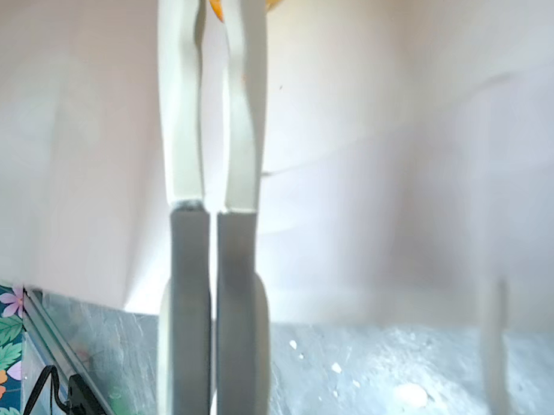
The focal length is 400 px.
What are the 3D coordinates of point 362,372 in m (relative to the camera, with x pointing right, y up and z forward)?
(0.038, -0.073, 0.194)

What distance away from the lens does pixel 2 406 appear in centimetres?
58.5

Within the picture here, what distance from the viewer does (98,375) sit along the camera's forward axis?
1.293ft

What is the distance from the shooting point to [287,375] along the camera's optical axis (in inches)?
8.78

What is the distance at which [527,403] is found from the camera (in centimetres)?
15.2

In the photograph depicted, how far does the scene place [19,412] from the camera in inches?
23.88

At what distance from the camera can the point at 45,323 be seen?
0.51 m

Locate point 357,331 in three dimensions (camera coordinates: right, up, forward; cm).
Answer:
(3.6, -5.5, 19.5)

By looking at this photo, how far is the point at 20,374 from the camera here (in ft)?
1.96

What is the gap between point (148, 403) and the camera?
32.6 cm

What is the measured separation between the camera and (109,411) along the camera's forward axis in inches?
14.79
